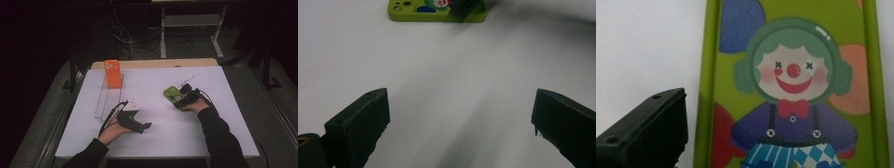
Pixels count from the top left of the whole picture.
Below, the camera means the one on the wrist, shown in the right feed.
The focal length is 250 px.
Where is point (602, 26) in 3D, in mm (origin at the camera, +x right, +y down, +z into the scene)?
(-68, -28, 125)

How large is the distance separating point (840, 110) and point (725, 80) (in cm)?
4.8

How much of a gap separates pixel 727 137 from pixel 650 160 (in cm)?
3.5

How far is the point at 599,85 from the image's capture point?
0.118 m

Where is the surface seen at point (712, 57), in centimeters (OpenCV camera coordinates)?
(-1.3, -1.1, 10.5)

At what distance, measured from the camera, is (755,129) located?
0.317ft

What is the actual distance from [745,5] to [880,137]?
7.8 centimetres

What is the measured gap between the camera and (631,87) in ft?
0.381

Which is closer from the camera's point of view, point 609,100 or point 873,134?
point 873,134

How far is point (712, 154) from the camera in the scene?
96 millimetres

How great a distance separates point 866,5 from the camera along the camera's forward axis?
10.3 centimetres

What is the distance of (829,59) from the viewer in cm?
10.0

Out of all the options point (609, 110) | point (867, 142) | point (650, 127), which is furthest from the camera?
point (609, 110)

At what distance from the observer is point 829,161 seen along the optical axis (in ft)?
0.299

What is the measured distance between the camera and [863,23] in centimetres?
10.2

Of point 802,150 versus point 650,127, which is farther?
point 802,150

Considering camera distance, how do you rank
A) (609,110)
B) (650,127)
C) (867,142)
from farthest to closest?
(609,110)
(867,142)
(650,127)

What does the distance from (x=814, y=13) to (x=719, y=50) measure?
44mm

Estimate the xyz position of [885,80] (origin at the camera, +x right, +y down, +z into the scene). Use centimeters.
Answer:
(6.3, -0.1, 10.4)

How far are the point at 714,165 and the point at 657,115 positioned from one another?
3.6cm

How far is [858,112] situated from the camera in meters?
0.094

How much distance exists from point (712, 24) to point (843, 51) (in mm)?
57

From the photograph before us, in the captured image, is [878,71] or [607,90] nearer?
[878,71]
